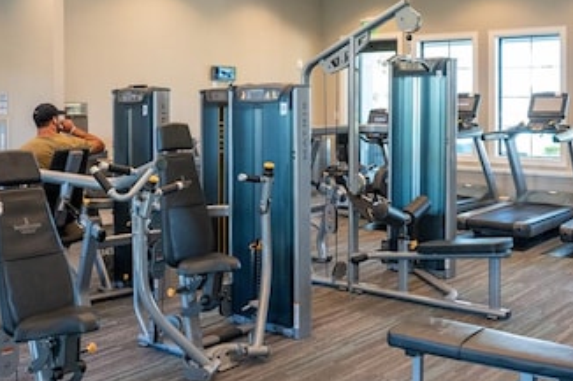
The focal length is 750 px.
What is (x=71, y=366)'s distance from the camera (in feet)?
10.7

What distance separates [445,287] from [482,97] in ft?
18.2

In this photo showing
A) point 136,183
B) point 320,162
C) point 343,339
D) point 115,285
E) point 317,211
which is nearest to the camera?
point 136,183

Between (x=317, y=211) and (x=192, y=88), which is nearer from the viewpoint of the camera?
(x=317, y=211)

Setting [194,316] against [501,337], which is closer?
[501,337]

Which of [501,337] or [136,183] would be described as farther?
[136,183]

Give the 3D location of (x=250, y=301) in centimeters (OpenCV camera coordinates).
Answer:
(-24, 74, 515)

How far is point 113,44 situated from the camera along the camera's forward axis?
912 centimetres

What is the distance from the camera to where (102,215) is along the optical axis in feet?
28.7

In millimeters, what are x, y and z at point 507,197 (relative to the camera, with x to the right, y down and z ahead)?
(2962, 89, 10076)

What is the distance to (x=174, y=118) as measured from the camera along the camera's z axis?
394 inches

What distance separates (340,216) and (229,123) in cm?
498

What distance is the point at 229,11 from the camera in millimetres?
10588

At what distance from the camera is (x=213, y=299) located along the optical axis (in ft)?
14.3

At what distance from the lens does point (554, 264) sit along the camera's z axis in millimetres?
7011

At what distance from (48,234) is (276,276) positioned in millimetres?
1813

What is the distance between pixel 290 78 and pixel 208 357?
8105mm

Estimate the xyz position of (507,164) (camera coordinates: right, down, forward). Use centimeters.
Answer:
(309, -37, 1048)

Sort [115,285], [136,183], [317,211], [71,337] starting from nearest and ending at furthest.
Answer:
[71,337] → [136,183] → [115,285] → [317,211]

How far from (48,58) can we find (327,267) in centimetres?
382

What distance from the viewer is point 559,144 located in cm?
1000

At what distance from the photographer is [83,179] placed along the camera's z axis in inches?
157

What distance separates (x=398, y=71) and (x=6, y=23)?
4677 millimetres
